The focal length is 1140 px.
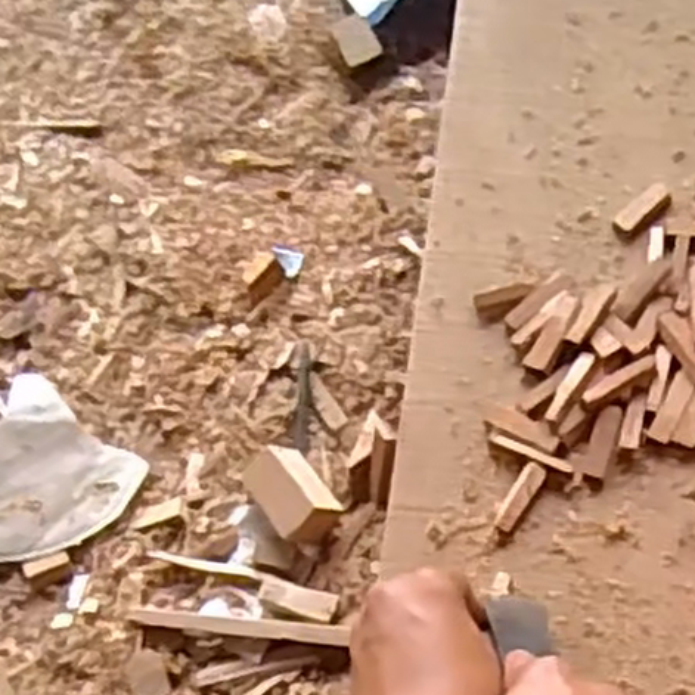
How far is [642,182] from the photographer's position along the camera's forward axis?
75.1 cm

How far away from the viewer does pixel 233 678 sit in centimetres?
66.4

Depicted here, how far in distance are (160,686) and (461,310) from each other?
0.953 feet

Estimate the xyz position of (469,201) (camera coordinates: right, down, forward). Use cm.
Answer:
(8.0, -9.4, 75.2)

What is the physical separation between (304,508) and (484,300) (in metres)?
0.171

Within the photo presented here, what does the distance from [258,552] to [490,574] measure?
15.0cm

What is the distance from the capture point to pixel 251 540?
2.314ft

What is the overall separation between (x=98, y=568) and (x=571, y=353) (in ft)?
1.044

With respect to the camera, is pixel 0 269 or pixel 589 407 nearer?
pixel 589 407

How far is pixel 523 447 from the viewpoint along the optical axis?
0.658 metres

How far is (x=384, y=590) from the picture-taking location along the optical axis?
1.769 ft

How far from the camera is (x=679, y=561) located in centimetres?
62.1

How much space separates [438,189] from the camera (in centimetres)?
75.9

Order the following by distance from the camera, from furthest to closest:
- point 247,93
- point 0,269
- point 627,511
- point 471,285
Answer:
point 247,93 > point 0,269 > point 471,285 > point 627,511

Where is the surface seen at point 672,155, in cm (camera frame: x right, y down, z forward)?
(21.6, -12.6, 75.9)

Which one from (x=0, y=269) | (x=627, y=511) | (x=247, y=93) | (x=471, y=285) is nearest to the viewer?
(x=627, y=511)

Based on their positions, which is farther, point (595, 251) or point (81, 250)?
point (81, 250)

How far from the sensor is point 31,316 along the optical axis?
0.796 m

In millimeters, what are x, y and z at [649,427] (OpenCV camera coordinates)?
(177, 47, 658)

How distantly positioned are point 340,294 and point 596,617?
0.290 meters

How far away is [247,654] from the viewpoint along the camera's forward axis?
670 millimetres

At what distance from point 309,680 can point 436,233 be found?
0.293 meters

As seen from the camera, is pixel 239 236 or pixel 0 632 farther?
pixel 239 236
